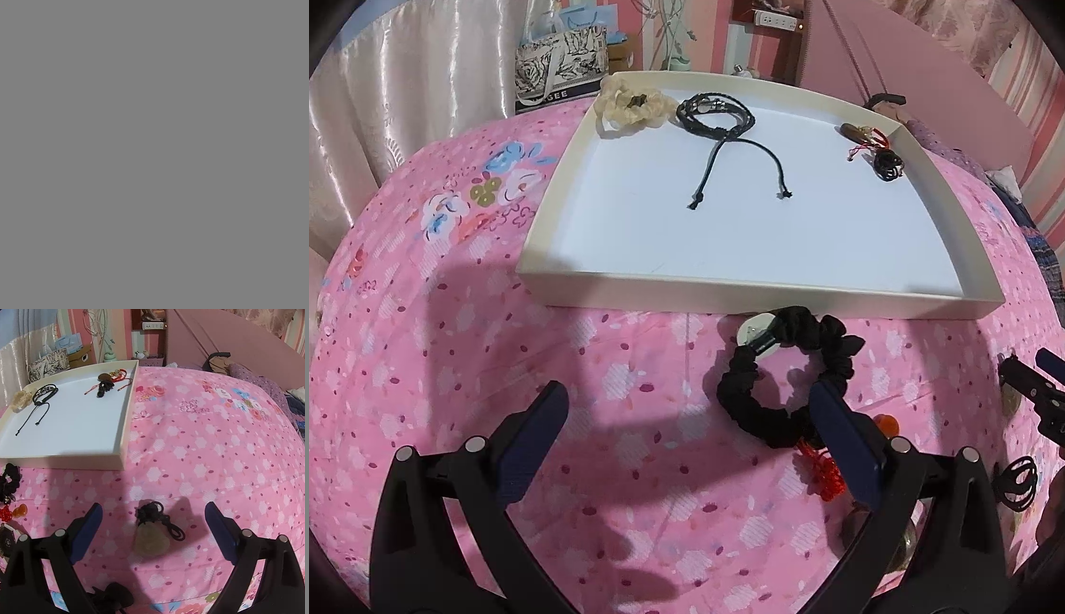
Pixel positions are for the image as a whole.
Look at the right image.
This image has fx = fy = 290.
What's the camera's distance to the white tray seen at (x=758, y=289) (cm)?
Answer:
11.9 cm or so.
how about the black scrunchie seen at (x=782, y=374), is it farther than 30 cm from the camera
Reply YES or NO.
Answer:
NO
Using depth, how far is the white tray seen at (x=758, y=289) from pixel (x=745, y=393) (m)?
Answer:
Around 0.045 m, point to point.
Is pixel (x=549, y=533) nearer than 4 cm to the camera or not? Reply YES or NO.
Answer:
NO
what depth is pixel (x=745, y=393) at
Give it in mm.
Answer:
Close to 121 mm.
